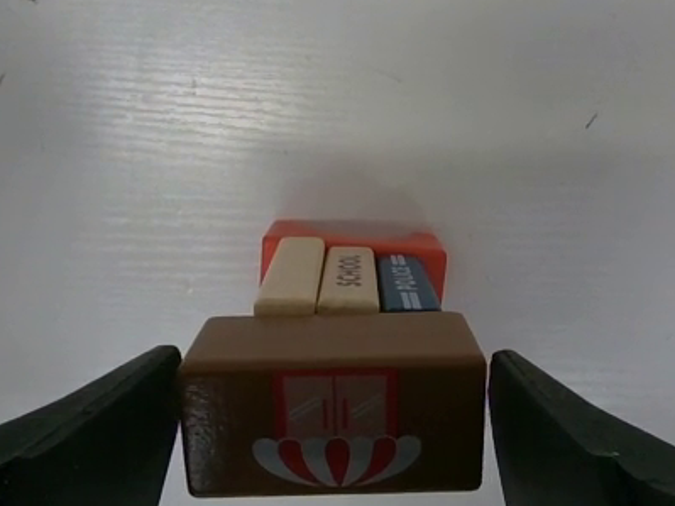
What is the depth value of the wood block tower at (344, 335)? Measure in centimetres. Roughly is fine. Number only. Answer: 14
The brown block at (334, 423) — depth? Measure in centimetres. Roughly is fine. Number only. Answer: 13
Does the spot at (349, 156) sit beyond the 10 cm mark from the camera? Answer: yep
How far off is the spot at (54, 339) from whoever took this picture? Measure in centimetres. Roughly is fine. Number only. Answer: 25
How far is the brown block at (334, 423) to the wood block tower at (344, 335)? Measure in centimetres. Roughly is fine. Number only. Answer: 2
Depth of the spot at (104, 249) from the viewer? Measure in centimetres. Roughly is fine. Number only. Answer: 24
